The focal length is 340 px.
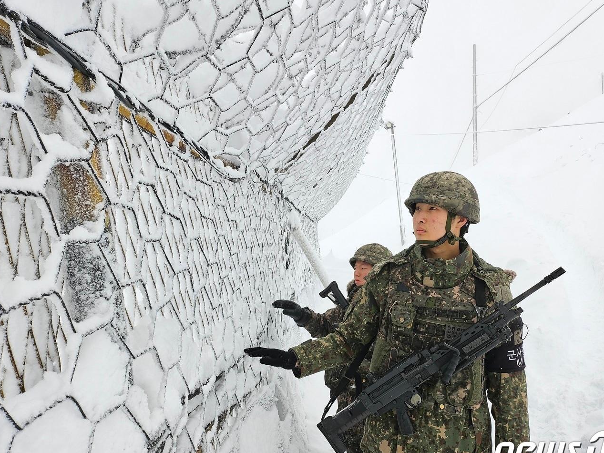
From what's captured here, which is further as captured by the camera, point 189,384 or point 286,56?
point 286,56

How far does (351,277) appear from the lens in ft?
25.4

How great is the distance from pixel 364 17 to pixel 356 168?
375 cm

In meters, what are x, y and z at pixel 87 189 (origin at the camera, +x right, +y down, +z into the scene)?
(-0.41, -0.07, 0.65)

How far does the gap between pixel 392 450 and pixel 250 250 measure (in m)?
1.06

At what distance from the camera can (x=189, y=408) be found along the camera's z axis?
3.33 feet

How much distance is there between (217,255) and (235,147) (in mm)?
498

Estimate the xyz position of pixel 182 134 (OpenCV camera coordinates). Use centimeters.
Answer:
(-35, -27, 99)

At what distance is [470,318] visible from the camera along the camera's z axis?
51.3 inches

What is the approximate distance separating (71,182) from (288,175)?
183 cm

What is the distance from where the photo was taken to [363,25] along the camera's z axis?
143 centimetres

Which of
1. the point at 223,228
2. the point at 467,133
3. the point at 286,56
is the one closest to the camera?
the point at 286,56

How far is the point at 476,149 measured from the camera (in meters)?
11.5

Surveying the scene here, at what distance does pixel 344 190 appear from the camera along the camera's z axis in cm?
638

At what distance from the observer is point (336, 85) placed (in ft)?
5.82

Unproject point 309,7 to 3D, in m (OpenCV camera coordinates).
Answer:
(0.02, -0.66, 1.03)

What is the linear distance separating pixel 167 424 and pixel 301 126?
1335 millimetres

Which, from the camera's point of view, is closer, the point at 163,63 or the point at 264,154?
the point at 163,63

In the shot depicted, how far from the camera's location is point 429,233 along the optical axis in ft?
4.56

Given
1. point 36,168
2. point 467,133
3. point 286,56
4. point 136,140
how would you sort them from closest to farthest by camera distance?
point 36,168 < point 136,140 < point 286,56 < point 467,133

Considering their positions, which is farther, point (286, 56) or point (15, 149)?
point (286, 56)

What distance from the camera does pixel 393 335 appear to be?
138cm

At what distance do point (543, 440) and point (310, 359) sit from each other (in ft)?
7.10
